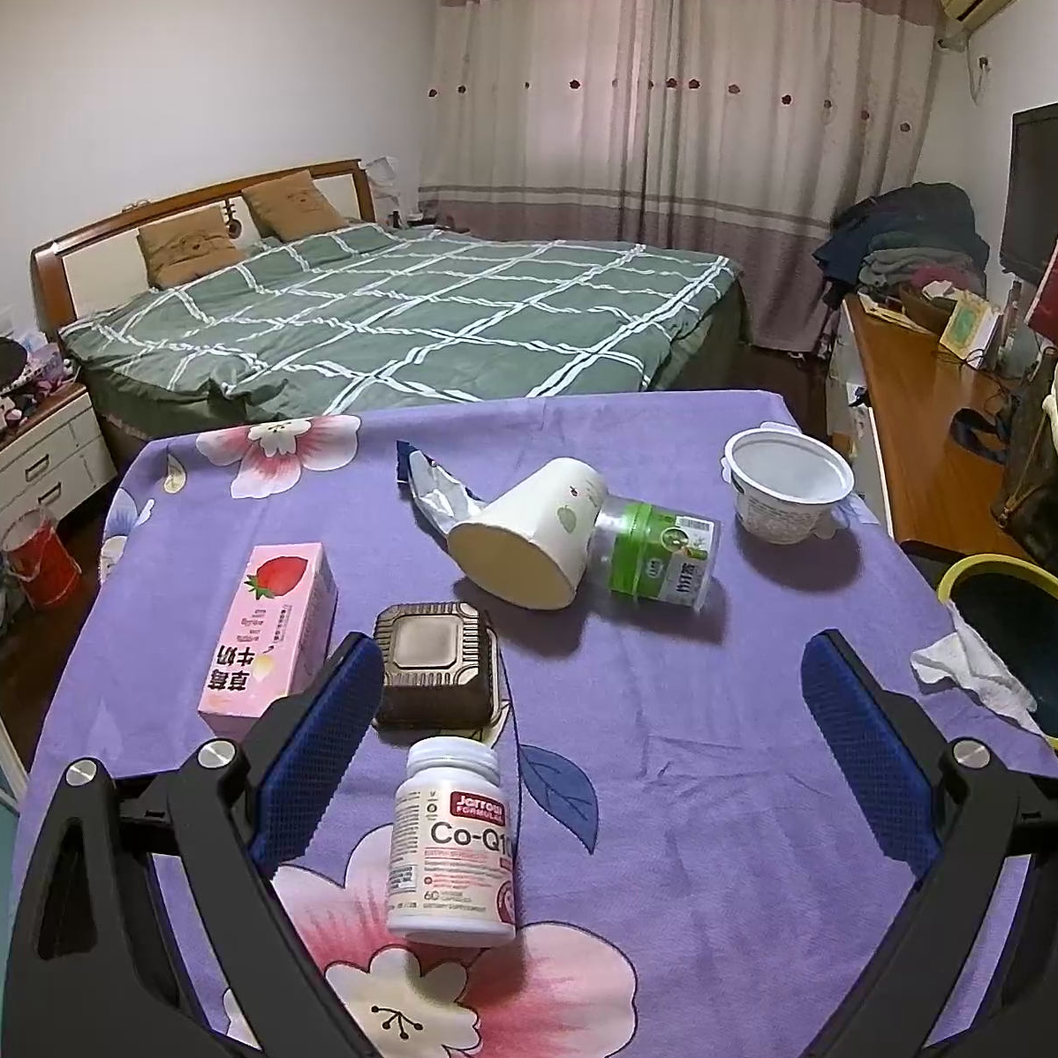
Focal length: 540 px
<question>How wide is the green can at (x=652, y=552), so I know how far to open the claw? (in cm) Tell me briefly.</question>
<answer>About 7.2cm, judging by the image.</answer>
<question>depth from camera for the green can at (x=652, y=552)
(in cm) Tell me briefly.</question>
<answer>Its depth is about 30.3cm.</answer>
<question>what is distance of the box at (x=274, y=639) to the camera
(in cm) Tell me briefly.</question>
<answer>Approximately 23.8cm.</answer>
